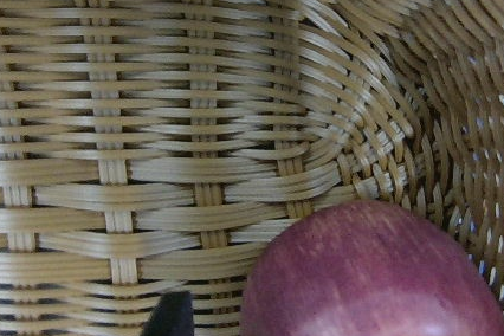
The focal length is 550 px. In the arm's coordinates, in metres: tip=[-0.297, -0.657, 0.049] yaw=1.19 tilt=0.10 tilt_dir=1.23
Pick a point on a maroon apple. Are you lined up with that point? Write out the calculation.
Maroon apple: pixel (379, 304)
Spot straight below the gripper: (356, 301)
Error right in the picture ≈ 0.002 m
Error up in the picture ≈ 0.011 m
Picture right, in the arm's axes = (cos(yaw), sin(yaw)) = (cos(1.19), sin(1.19)) = (0.372, 0.928)
Picture up, in the arm's axes = (-sin(yaw), cos(yaw)) = (-0.928, 0.372)
Move = error right × picture right + error up × picture up = 0.002 × (0.372, 0.928) + 0.011 × (-0.928, 0.372) = (-0.009, 0.006) m
Target = tip + move = (-0.297, -0.657) + (-0.009, 0.006) = (-0.306, -0.651) m
Distance to move = √((-0.009)² + 0.006²) = 0.011 m
Lined up (within 0.02 m)? 0.011 < 0.02, so yes
